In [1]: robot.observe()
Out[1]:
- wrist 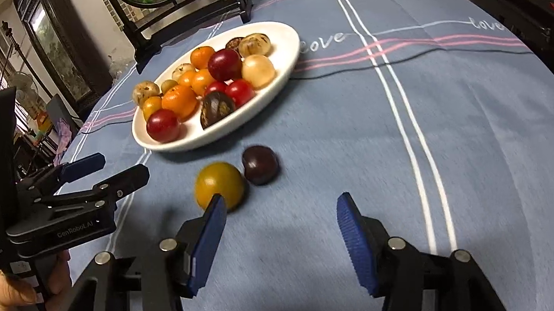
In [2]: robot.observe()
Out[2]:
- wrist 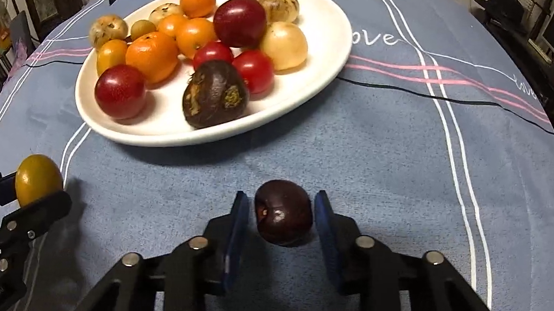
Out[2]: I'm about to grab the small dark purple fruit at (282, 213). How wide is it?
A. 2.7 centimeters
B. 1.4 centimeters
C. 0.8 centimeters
A. 2.7 centimeters

